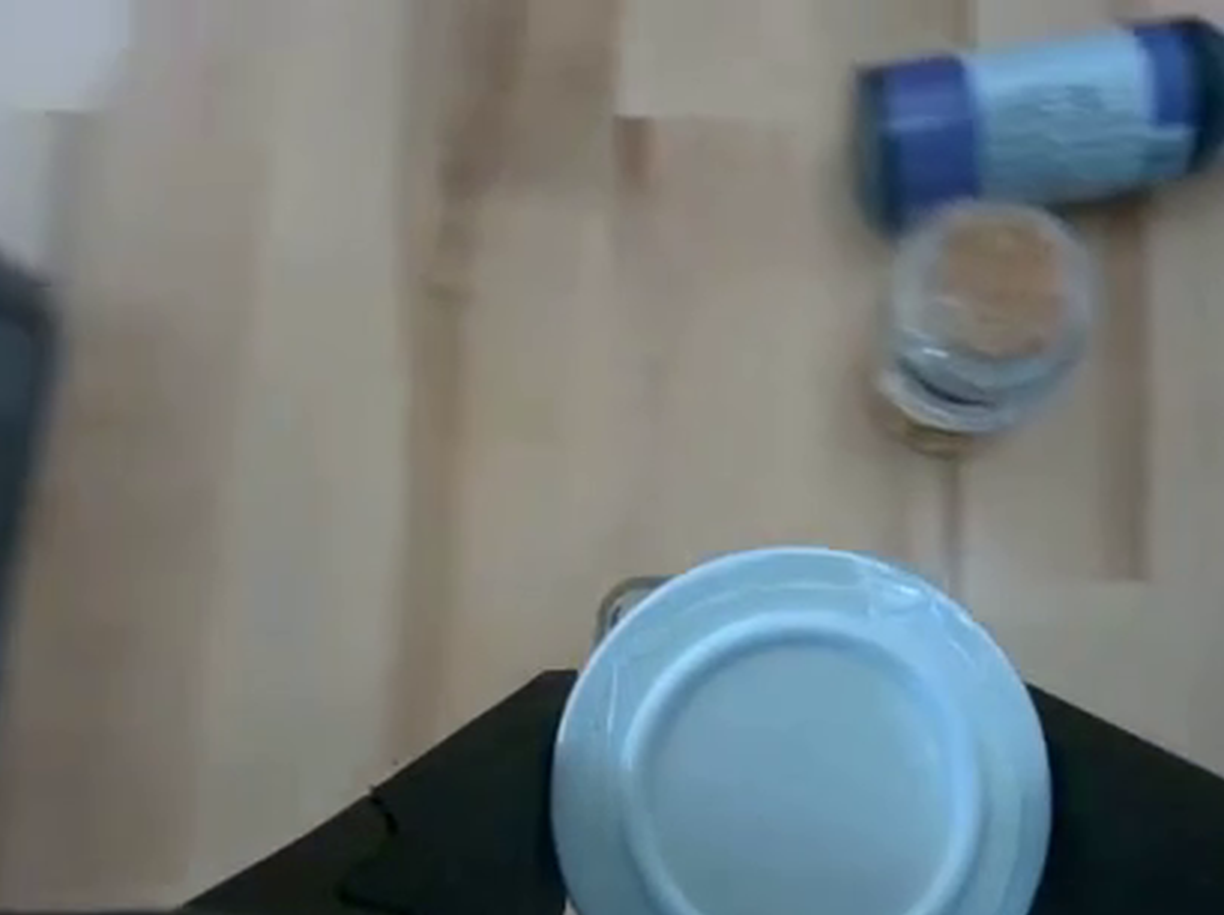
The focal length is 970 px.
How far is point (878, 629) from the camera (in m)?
0.085
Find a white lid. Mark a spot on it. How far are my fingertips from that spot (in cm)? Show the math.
Where the fingertips would meet: at (784, 717), depth ≈ 11.0 cm
White lid: at (800, 778), depth ≈ 8.4 cm
Forward = object depth − fingertip depth = 8.4 − 11.0 = -2.6 cm
Right of the fingertips ≈ -0.1 cm
Down from the fingertips ≈ 0.1 cm
Distance = √(forward² + right² + down²) = √((-2.6)² + (-0.1)² + 0.1²) = 2.6 cm
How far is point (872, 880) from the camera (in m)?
0.083
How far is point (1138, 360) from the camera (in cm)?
22.9
